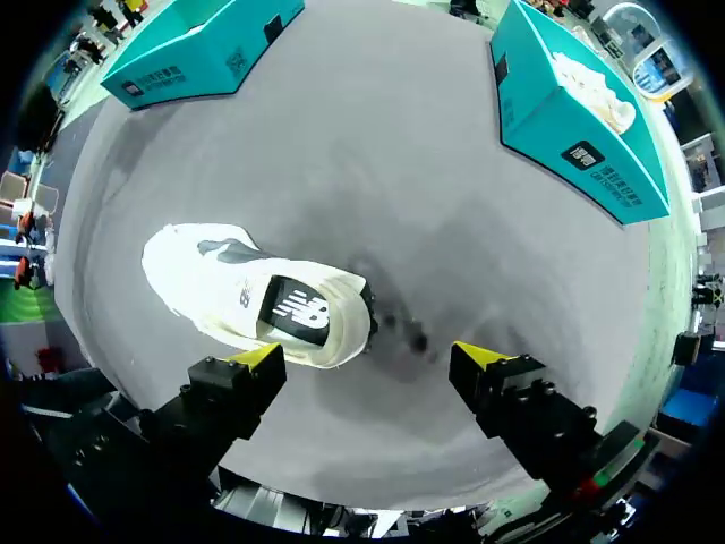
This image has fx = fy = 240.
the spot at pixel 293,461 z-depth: 24 centimeters.
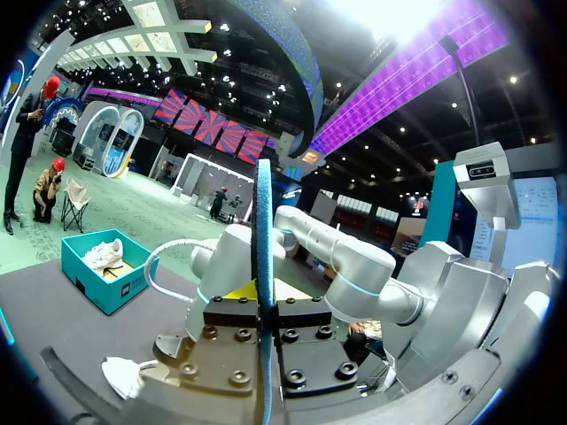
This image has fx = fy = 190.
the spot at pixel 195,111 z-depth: 631 centimeters.
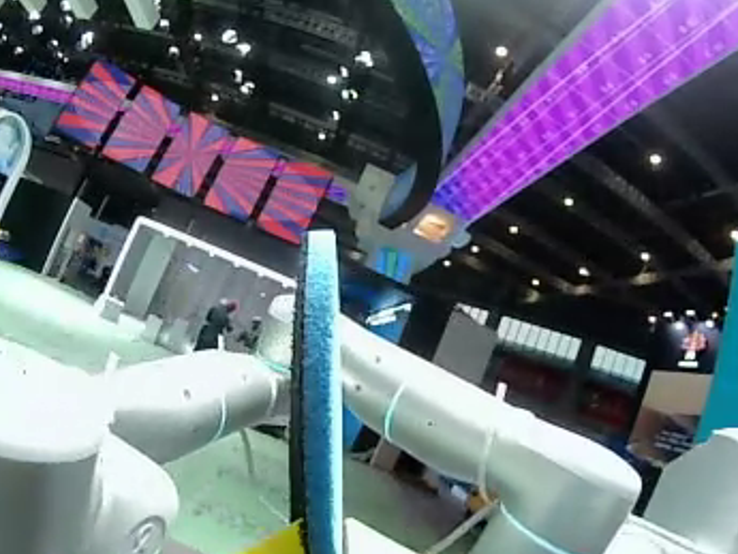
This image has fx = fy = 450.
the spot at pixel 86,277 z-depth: 677 centimeters.
